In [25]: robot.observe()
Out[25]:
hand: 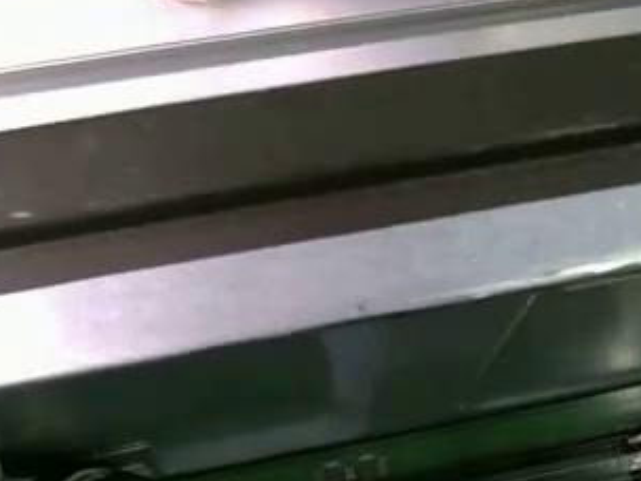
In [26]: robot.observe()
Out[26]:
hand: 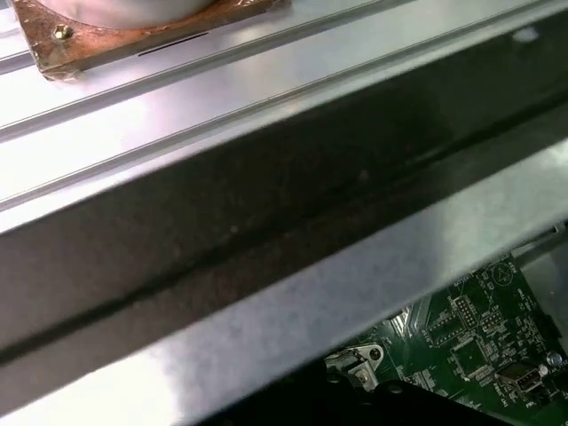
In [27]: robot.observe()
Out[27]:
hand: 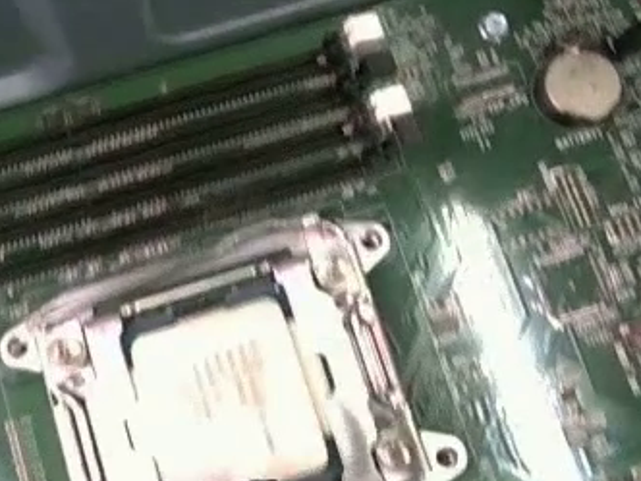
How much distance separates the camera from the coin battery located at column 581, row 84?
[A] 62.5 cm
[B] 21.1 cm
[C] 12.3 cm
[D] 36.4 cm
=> B
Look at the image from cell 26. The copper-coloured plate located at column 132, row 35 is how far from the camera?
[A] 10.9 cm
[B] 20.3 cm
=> B
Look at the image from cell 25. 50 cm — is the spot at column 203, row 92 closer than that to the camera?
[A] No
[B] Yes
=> B
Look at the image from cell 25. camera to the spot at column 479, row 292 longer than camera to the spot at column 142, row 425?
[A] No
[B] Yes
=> A
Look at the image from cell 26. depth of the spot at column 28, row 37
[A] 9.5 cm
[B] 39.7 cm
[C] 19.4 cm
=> C
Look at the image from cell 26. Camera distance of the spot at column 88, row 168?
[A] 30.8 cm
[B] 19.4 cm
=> B
